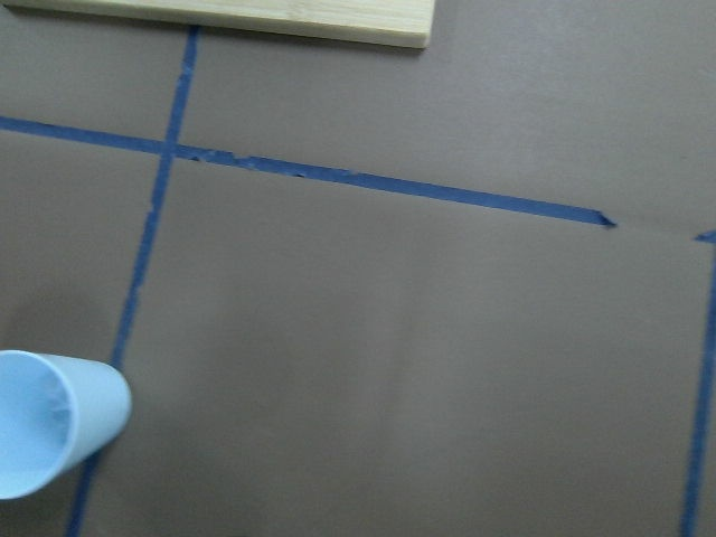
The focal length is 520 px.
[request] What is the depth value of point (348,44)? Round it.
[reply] About 38 cm.
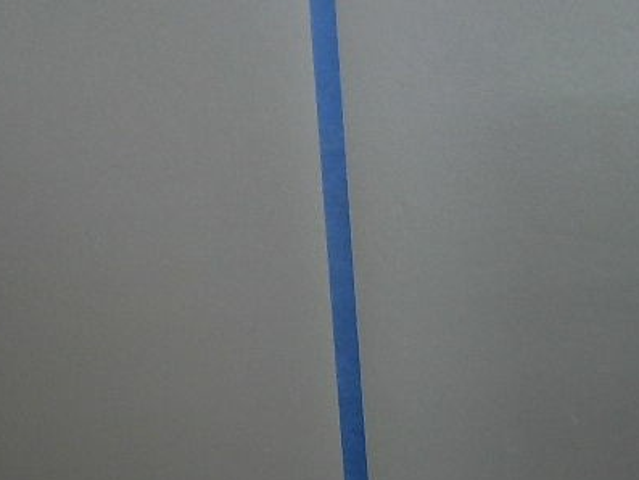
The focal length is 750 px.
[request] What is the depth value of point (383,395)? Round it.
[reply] About 30 cm.
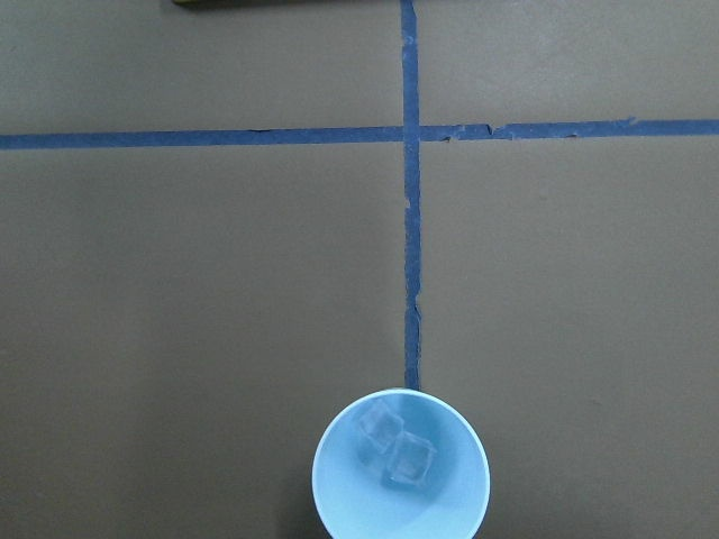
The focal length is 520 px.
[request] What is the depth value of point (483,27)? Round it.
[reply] About 33 cm.
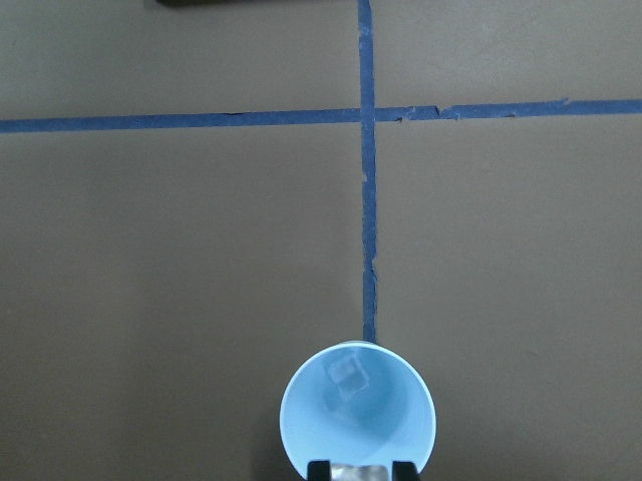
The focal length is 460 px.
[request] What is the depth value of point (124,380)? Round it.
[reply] About 33 cm.
